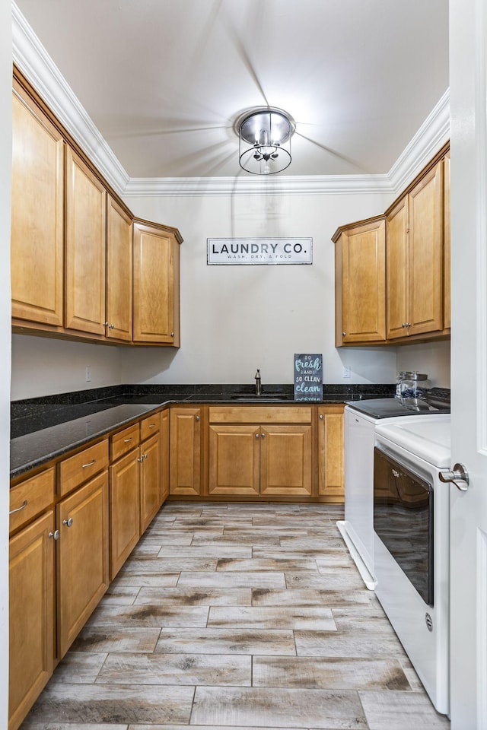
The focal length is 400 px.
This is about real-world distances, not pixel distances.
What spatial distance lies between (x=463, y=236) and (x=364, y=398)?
2843mm

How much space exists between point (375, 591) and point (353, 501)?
589mm

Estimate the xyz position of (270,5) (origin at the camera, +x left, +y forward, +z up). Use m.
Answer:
(-0.13, 1.95, 1.74)

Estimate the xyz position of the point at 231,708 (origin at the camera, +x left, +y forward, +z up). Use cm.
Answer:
(4, 137, -117)

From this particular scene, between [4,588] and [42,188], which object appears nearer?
[4,588]

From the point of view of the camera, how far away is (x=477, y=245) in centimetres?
93

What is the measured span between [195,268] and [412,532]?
3.04 meters

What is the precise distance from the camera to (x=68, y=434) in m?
1.75

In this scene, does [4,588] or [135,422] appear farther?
[135,422]

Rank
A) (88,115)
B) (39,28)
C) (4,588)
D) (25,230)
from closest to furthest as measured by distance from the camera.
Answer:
(4,588)
(25,230)
(39,28)
(88,115)

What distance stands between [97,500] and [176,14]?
93.6 inches

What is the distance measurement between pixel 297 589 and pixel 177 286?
107 inches

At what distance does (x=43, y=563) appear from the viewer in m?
1.35

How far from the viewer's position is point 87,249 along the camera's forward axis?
7.89 ft

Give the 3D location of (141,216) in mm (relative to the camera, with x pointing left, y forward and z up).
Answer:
(986, 3889, 1433)

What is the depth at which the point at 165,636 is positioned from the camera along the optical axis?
173cm

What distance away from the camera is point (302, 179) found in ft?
12.2

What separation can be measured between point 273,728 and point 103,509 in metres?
1.08

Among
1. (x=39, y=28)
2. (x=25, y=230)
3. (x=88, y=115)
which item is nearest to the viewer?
(x=25, y=230)

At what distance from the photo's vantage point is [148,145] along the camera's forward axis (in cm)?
316

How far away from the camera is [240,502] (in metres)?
3.37

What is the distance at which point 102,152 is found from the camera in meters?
3.16
